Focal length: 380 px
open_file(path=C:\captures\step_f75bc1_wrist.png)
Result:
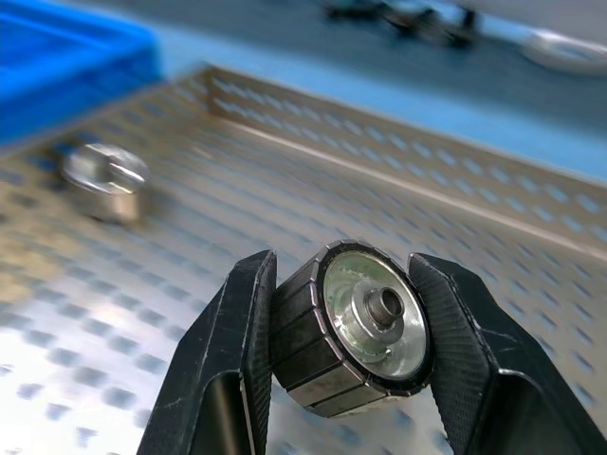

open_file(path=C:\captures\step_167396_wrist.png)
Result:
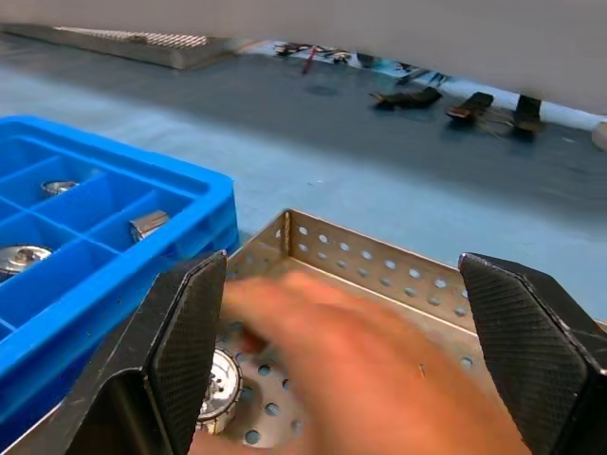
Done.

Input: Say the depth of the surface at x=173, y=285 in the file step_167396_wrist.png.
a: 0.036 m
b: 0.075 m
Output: b
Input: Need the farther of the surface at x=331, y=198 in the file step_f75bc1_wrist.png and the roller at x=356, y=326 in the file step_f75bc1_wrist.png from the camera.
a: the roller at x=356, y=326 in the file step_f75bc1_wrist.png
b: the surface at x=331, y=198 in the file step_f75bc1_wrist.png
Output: b
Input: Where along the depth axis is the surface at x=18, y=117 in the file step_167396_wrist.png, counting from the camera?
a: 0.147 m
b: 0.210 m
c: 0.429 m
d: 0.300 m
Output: d
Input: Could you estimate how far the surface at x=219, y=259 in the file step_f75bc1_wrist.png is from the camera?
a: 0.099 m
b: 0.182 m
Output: b
